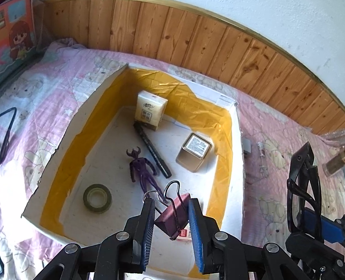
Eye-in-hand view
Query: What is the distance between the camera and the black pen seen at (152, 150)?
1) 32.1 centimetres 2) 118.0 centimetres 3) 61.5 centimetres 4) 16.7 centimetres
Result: 1
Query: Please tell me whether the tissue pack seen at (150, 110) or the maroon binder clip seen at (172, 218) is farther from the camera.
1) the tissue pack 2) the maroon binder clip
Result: 1
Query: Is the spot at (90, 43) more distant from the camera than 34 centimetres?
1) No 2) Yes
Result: 2
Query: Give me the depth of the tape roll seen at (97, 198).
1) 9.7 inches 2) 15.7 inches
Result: 1
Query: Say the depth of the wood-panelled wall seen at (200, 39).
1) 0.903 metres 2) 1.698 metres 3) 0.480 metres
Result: 3
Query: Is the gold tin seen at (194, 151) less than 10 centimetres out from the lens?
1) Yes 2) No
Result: 2
